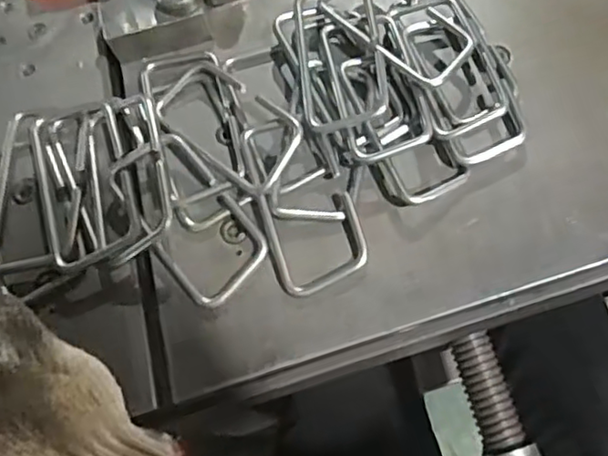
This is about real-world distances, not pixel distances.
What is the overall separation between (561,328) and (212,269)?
35.5 cm

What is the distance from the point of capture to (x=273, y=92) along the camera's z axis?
399 millimetres

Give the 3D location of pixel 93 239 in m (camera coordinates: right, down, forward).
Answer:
(-0.120, 0.004, 0.378)

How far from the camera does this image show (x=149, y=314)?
36.8 cm

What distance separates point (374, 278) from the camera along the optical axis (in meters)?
0.354

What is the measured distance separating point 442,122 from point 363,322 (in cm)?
12.6

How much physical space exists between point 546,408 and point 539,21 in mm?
350

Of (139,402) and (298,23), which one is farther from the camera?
(298,23)

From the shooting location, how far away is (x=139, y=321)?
14.45 inches

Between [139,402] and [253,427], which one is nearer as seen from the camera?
[139,402]

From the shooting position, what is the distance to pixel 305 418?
613mm

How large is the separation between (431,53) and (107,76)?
219 millimetres

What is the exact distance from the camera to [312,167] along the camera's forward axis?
38.1cm

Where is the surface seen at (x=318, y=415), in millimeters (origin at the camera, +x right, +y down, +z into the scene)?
(16, 170, 612)

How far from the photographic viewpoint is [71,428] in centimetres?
33.7

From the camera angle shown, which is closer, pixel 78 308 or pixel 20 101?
pixel 78 308

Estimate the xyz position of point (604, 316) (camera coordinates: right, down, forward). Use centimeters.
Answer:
(29.8, 8.7, 61.1)

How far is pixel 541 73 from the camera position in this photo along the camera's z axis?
384 millimetres

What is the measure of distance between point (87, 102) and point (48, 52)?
0.194ft

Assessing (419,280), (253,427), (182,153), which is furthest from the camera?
(253,427)

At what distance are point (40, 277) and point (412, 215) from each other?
218mm

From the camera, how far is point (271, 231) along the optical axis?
0.363 m

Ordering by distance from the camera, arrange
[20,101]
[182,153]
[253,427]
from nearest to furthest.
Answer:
[182,153] < [20,101] < [253,427]
